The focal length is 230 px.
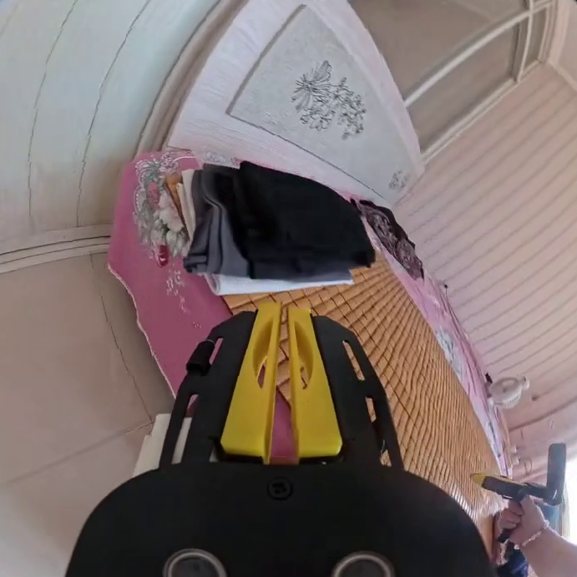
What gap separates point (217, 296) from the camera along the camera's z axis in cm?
30.3

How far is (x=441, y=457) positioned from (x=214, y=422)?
60.5cm

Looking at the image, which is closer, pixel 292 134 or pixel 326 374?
pixel 326 374

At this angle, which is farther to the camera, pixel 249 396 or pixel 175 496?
pixel 249 396

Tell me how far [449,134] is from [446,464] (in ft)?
6.73

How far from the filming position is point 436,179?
1565mm

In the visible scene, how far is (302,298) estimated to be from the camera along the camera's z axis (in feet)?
1.31

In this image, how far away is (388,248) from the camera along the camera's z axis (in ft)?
3.57

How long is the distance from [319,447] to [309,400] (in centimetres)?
1.7

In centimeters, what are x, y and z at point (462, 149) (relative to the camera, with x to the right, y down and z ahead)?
(133.6, -110.2, 134.4)

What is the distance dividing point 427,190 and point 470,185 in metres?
0.36

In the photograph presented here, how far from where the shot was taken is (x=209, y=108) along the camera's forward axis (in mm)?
423

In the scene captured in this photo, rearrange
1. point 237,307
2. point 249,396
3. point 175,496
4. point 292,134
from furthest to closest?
point 292,134, point 237,307, point 249,396, point 175,496

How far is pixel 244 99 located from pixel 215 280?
1.518 feet

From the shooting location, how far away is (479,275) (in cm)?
151.1

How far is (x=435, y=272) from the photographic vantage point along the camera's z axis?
1777 mm

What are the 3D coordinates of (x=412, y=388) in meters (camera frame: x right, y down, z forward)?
(0.287, 0.227, 0.464)

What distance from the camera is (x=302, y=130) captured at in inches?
25.26

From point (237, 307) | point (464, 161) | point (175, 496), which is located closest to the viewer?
point (175, 496)

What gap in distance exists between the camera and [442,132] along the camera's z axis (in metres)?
1.35

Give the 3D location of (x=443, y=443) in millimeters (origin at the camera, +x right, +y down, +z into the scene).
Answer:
(389, 380, 425)

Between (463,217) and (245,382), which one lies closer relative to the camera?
(245,382)

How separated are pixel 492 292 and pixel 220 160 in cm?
205.0
